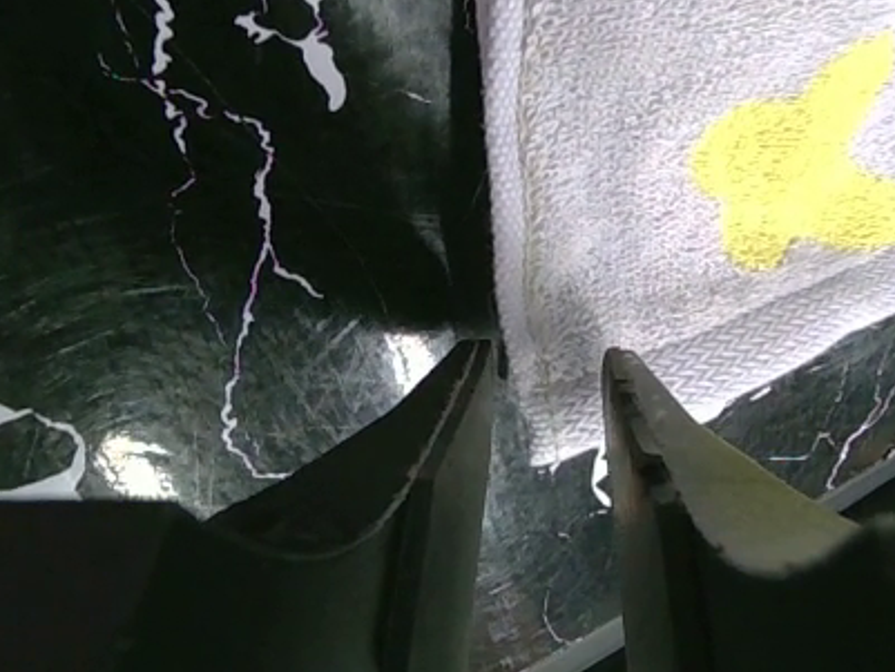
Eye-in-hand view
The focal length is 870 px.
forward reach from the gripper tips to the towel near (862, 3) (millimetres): 49
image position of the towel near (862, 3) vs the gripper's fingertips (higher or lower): higher
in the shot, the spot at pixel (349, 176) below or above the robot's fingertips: above
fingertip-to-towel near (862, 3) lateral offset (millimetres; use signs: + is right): 54
